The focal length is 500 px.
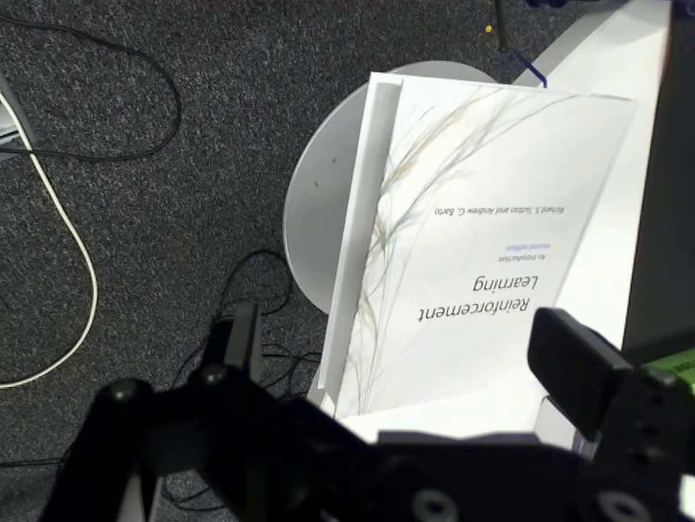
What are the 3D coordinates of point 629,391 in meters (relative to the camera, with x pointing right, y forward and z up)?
(0.059, 0.111, -0.027)

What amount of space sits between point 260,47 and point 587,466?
3.283 feet

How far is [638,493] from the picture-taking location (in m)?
0.08

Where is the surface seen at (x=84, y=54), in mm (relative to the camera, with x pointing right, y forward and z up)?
(-462, 827, 364)

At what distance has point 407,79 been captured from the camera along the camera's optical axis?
0.26 m

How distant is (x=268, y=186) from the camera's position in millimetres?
1086

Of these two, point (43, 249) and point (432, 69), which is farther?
point (432, 69)

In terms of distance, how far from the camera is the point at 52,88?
0.83 meters

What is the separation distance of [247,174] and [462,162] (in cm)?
80.9

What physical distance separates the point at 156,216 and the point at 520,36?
3.055 feet

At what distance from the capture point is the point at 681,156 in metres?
0.45

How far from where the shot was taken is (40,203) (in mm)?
894

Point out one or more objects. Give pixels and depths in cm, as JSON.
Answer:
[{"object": "white book", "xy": [469, 240], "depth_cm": 33.8}]

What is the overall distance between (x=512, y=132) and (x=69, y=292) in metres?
0.97

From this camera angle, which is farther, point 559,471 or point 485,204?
point 485,204

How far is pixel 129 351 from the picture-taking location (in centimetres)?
111.2

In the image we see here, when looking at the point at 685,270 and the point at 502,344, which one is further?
the point at 685,270

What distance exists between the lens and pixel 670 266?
0.53 metres
